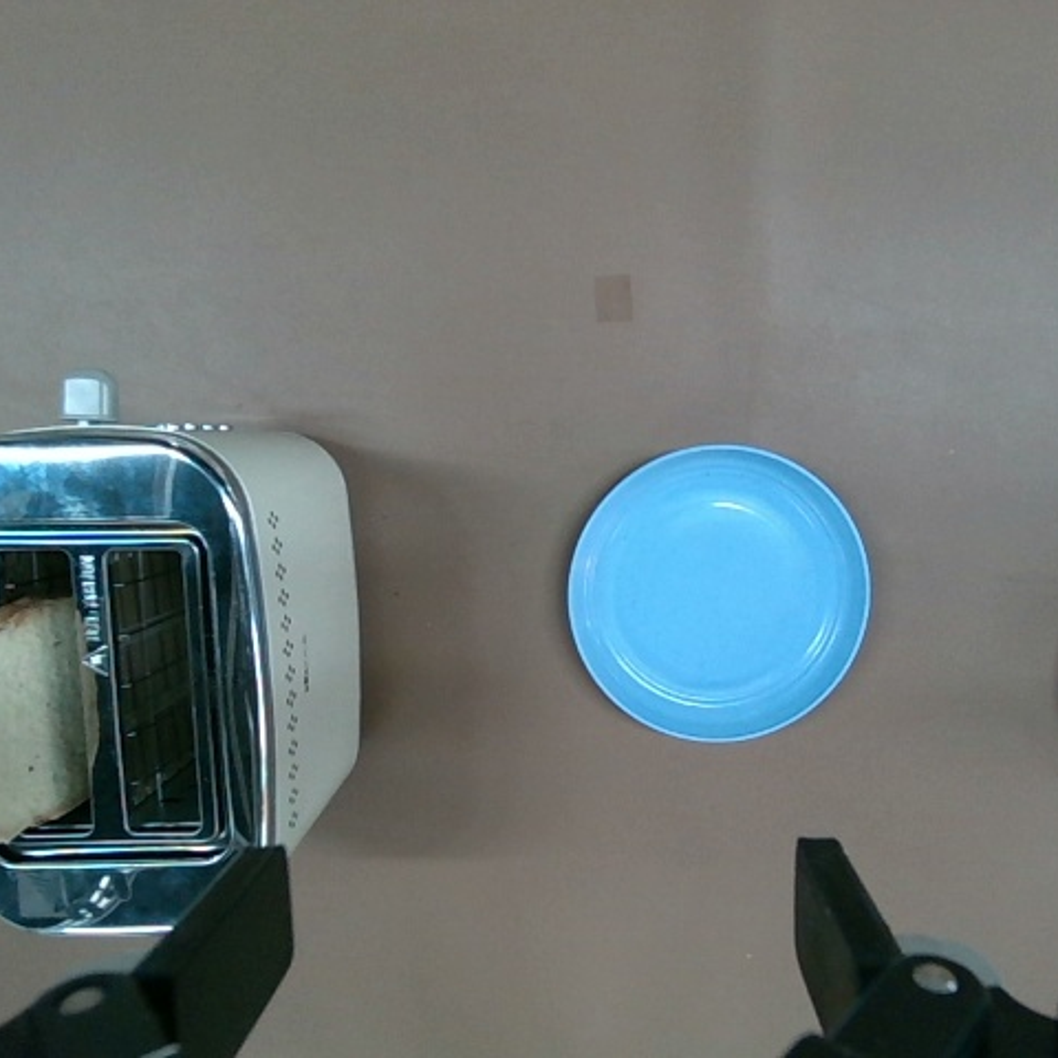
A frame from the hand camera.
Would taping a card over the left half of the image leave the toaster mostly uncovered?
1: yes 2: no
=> 2
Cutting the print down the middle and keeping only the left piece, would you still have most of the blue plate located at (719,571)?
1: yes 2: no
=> 2
